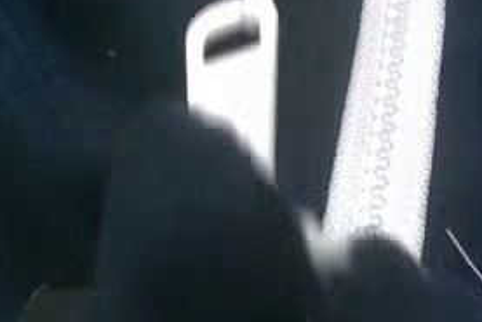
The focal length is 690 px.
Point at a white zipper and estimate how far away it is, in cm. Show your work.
Location: (387, 141)
Opposite edges: (362, 14), (443, 27)
Span in pixels = √((443 - 362)² + (27 - 14)²) = 82 px
Actual span ≈ 1.2 cm
Depth = focal length · actual span / span in pixels = 690 · 1.2 / 82 = 10.1 cm
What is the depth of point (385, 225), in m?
0.09
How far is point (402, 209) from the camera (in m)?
0.09
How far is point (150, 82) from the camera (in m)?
0.10
